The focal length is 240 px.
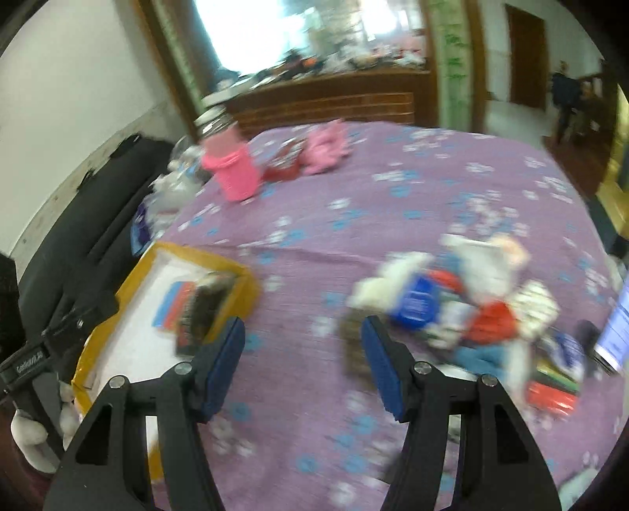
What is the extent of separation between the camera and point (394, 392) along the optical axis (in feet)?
0.226

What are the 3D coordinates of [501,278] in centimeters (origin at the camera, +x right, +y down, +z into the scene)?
(21.2, 2.3, 19.4)

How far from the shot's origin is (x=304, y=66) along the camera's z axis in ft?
2.999

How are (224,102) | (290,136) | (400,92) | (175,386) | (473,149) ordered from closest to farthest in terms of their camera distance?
(175,386) < (473,149) < (290,136) < (400,92) < (224,102)

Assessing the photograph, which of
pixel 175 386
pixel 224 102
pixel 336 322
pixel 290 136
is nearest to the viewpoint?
pixel 175 386

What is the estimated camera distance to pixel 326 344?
0.828ft

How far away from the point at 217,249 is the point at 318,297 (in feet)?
0.644

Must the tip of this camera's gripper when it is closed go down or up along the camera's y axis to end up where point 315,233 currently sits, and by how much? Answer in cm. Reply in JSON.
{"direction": "up", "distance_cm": 7.2}

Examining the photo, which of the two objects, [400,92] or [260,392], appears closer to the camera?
[260,392]

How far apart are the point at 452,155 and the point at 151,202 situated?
1.096m

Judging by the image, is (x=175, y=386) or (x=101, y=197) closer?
(x=175, y=386)

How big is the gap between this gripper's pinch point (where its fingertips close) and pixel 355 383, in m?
0.137

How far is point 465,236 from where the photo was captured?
0.293m

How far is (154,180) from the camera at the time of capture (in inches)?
43.75

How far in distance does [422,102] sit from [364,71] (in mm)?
302

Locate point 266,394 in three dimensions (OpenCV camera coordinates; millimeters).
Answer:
(-39, 147, 229)

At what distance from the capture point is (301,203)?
1.363 feet

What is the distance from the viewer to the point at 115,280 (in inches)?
35.09

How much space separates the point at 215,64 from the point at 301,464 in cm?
171.1

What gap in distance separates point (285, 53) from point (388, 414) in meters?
1.449

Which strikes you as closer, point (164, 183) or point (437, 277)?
point (437, 277)

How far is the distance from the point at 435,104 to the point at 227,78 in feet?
3.588

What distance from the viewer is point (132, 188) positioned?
101.3 cm

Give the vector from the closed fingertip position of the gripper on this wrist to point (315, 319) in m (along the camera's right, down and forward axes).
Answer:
(0.013, 0.035, 0.146)

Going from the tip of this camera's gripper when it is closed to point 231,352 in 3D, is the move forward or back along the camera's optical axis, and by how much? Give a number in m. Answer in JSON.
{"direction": "back", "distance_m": 0.031}

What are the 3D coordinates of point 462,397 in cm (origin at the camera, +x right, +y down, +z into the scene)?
(5.3, 4.7, 5.8)

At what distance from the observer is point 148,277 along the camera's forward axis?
1.234 ft
